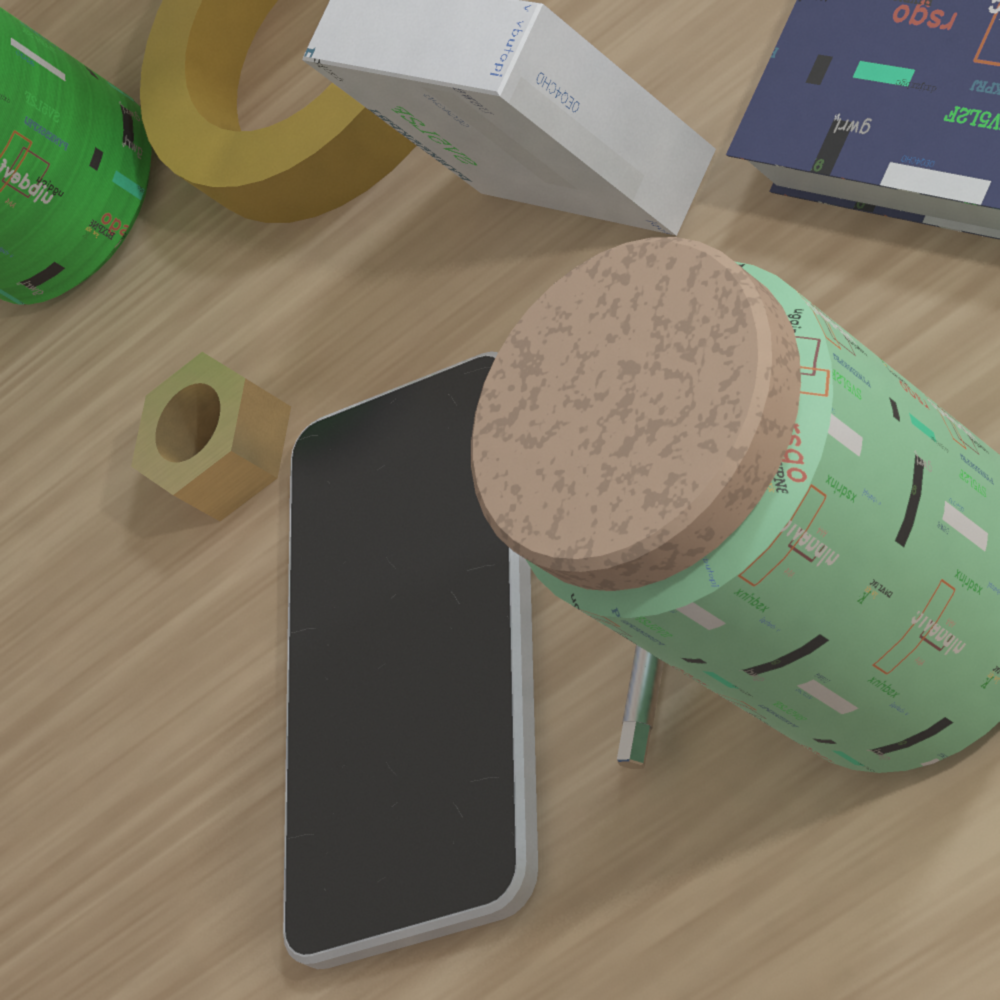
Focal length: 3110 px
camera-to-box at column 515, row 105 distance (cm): 76.6
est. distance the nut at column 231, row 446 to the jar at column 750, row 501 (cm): 27.6
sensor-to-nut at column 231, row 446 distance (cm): 86.2
